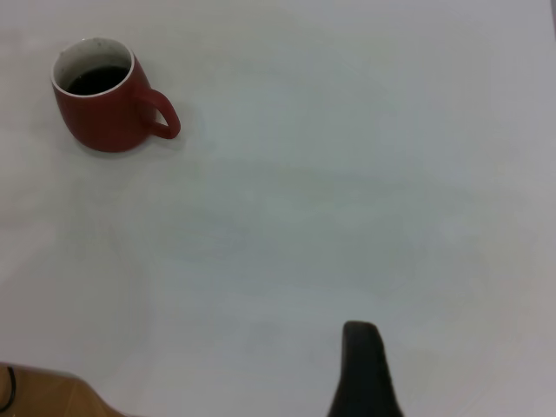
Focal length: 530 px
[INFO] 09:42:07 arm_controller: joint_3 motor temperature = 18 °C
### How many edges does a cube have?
A cube has twelve edges.

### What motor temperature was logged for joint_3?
The logged motor temperature for joint_3 was 18 °C.

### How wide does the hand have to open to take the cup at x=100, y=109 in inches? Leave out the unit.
3.8

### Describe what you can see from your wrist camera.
A red mug with a dark inside stands near the upper left of a mostly empty pale surface. A black finger-like part, probably of the gripper, reaches in from the bottom edge, and something brown shows in the lower left corner.

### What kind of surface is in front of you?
It is a smooth, pale grey-white tabletop.

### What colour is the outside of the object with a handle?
Dark red

